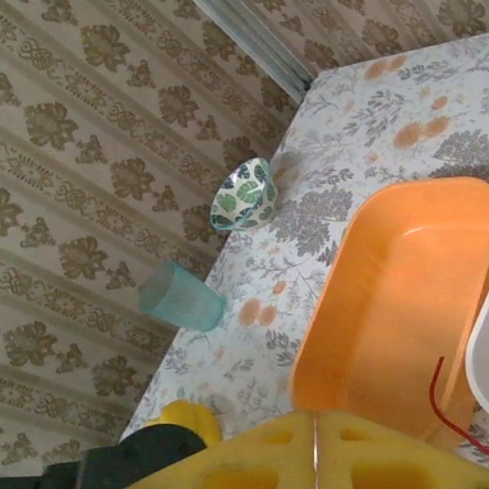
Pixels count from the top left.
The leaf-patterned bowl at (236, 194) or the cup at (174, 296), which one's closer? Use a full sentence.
The nearer to the camera, of the cup at (174, 296) and the leaf-patterned bowl at (236, 194), is the cup.
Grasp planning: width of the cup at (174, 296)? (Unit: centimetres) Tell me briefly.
The breadth of the cup at (174, 296) is about 6.6 centimetres.
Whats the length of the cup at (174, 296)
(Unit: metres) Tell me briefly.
At its longest, the cup at (174, 296) measures roughly 0.111 metres.
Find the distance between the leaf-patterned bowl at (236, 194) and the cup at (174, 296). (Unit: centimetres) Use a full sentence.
Going straight from the leaf-patterned bowl at (236, 194) to the cup at (174, 296) covers 21.1 centimetres.
